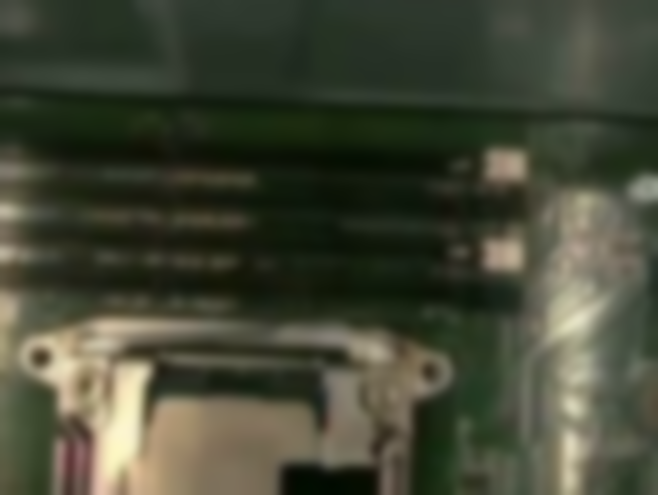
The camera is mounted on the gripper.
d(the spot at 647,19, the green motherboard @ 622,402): 11.6 cm
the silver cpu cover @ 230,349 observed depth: 21.8 cm
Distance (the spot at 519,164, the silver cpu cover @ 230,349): 8.0 cm
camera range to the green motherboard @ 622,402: 23.1 cm
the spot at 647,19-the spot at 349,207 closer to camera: the spot at 647,19
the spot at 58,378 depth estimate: 21.6 cm
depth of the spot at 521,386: 22.8 cm
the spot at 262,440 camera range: 21.4 cm
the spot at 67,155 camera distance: 21.5 cm
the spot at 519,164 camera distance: 20.9 cm
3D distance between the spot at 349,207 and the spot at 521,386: 6.0 cm
